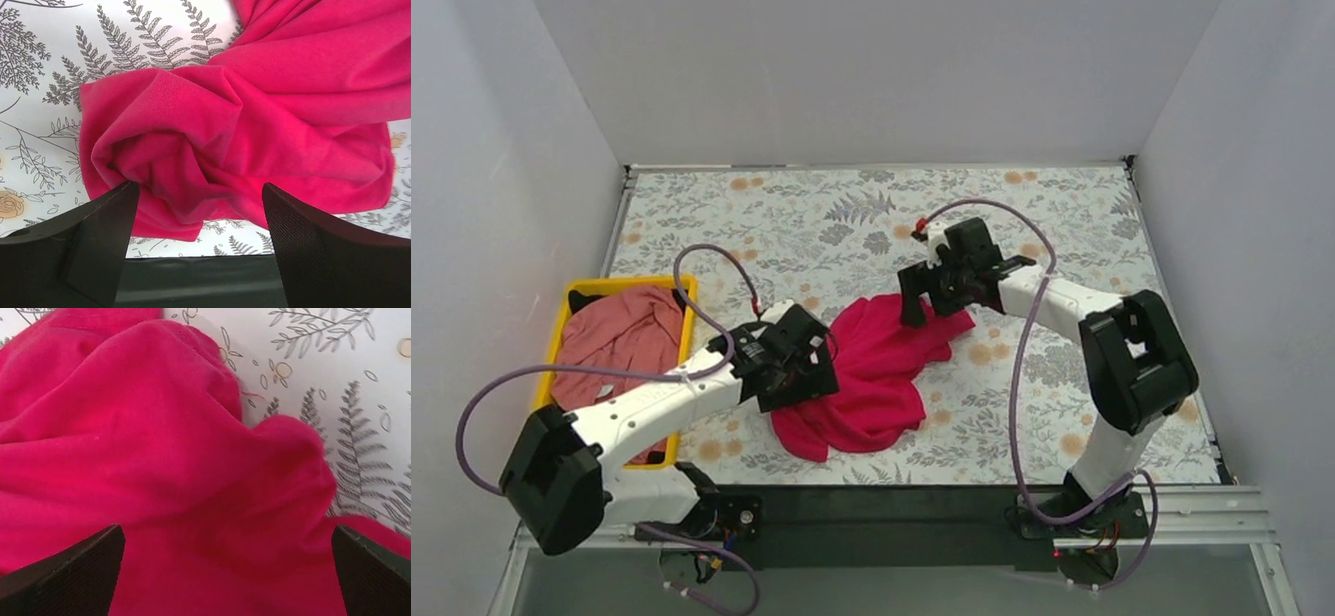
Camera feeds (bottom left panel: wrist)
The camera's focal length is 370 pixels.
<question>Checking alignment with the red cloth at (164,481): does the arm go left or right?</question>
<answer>left</answer>
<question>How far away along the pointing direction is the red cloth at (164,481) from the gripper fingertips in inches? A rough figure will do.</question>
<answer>1 in</answer>
